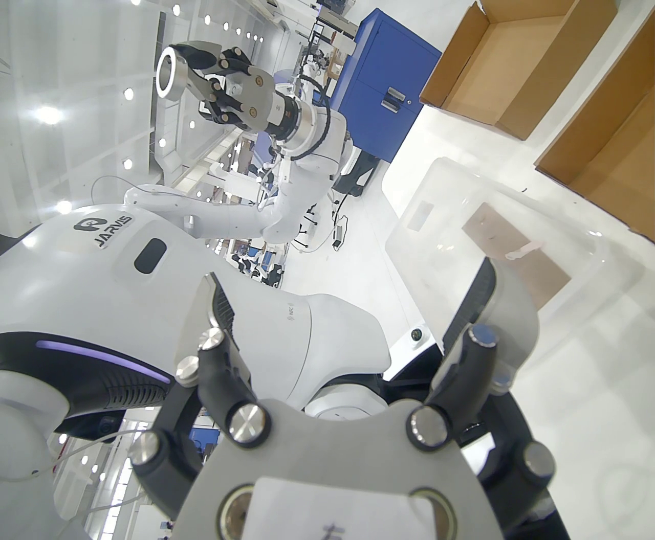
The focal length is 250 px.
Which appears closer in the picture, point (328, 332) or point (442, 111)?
point (328, 332)

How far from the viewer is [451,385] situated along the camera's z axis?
0.206ft

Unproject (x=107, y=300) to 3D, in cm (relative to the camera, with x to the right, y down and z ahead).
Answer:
(-25.3, 4.5, 25.5)

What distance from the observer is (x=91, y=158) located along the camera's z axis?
3.662 m

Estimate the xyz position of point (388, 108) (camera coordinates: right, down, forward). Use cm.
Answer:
(29.6, -83.4, 132.5)

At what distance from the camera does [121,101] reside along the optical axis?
3774mm

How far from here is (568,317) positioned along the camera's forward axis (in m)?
0.271

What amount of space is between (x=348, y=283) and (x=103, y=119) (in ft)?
15.683

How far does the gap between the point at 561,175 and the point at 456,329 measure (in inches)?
13.43

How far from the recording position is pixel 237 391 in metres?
0.065

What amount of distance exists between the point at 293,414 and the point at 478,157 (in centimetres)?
53.7

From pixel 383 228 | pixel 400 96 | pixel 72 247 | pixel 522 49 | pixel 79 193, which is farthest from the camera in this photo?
pixel 79 193

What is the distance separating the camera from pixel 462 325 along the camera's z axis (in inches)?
3.25

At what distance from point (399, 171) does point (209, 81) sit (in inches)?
21.78

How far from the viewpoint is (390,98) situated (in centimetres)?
131.3

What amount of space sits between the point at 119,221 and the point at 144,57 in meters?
5.823

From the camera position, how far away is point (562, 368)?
0.262 meters

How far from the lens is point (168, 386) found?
0.313 m

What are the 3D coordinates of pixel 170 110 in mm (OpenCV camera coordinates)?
(-3420, -3123, 4791)

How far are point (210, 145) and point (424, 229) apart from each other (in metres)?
7.271

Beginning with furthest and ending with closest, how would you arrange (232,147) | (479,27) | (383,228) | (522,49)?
(232,147), (383,228), (479,27), (522,49)

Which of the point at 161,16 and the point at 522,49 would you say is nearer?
the point at 522,49

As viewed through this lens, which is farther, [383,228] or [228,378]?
[383,228]
